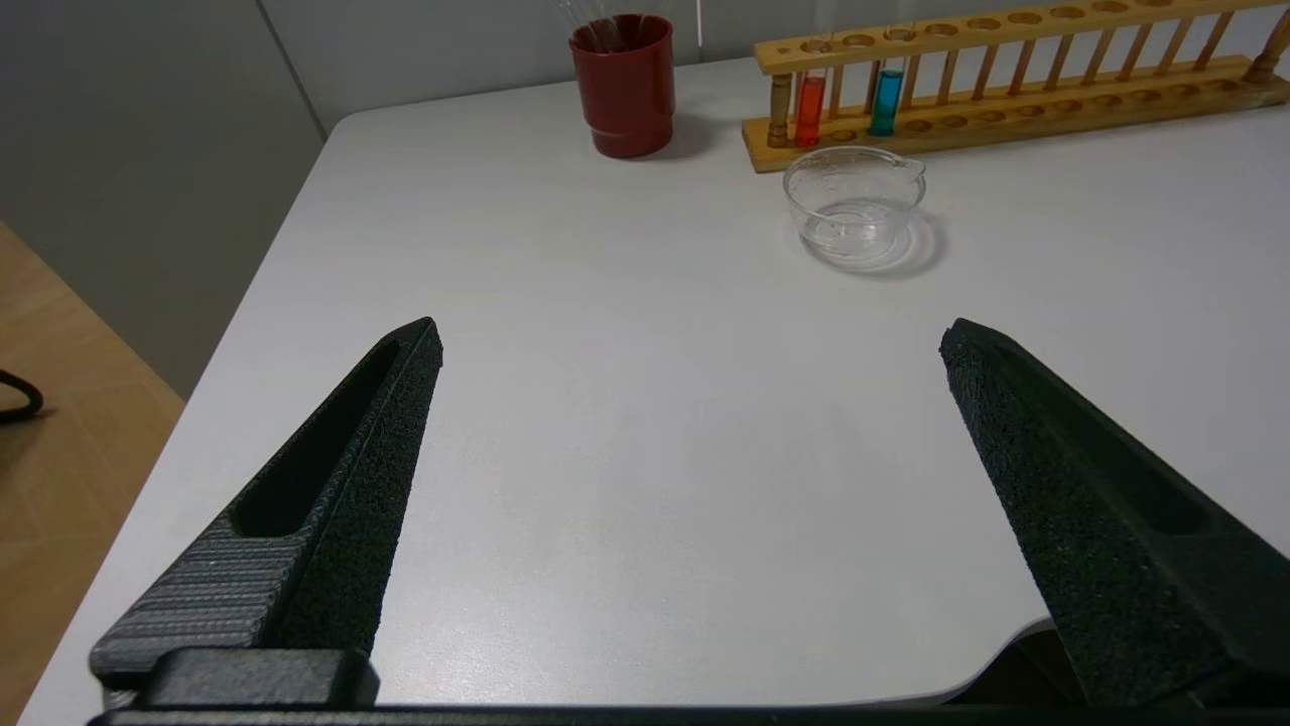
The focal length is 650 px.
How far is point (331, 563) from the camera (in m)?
0.08
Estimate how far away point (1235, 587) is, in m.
0.07
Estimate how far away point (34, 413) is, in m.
1.55
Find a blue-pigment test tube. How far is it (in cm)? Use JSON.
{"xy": [889, 77], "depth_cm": 46.8}
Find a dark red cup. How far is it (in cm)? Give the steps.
Location: (625, 79)
Endpoints: (579, 88), (672, 84)
Span in the image = sqrt((672 - 579)^2 + (88 - 84)^2) = 93 px
Physical span: about 7.3 cm
Depth = focal length * physical span / span in the image = 650 * 7.3 / 93 = 51.0 cm
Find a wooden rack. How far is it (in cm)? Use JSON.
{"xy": [1100, 99], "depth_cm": 49.8}
